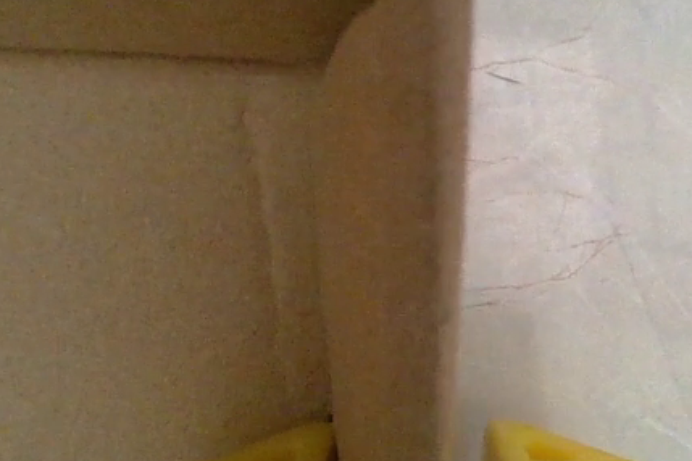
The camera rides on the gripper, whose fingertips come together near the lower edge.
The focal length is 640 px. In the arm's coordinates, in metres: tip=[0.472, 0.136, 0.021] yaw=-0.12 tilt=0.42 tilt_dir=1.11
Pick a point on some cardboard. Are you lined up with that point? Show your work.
Cardboard: pixel (131, 121)
Spot straight below the gripper: (412, 455)
Offset right in the image ≈ -0.037 m
Offset up in the image ≈ 0.049 m
Image right, in the arm's axes = (cos(yaw), sin(yaw)) = (cos(-0.12), sin(-0.12)) = (0.993, -0.120)
Image up, in the arm's axes = (-sin(yaw), cos(yaw)) = (0.120, 0.993)
Move = offset right × image right + offset up × image up = -0.037 × (0.993, -0.120) + 0.049 × (0.120, 0.993) = (-0.031, 0.053) m
New position = tip + move = (0.472, 0.136) + (-0.031, 0.053) = (0.441, 0.189) m
Distance to move = √((-0.031)² + 0.053²) = 0.061 m
Lined up (within 0.02 m)? 0.061 ≥ 0.02, so no
